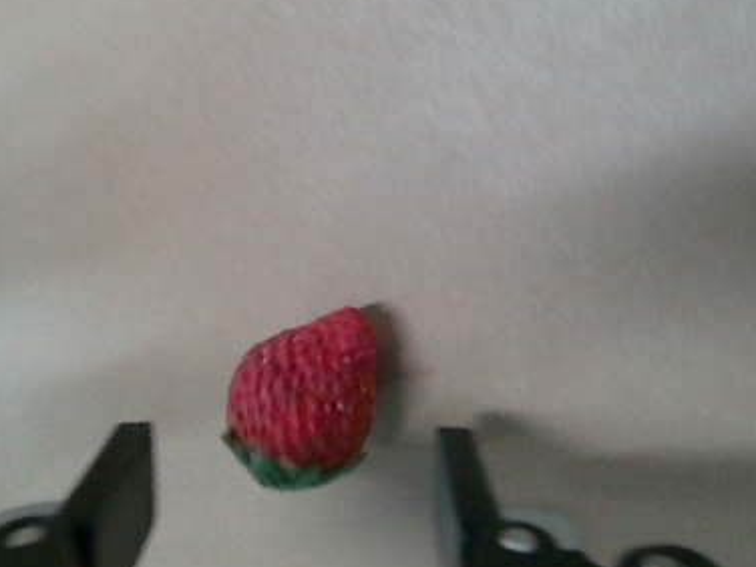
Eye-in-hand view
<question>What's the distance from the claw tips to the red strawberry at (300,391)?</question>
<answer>That's about 1.9 centimeters.</answer>
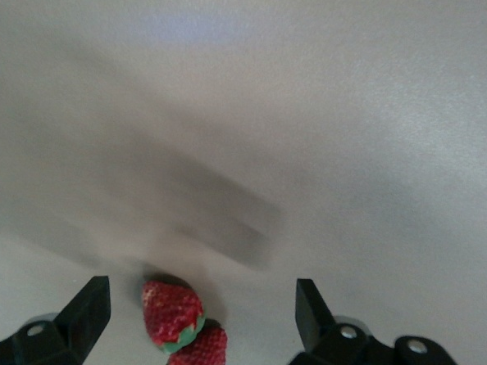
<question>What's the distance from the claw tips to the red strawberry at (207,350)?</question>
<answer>That's about 4.1 centimeters.</answer>
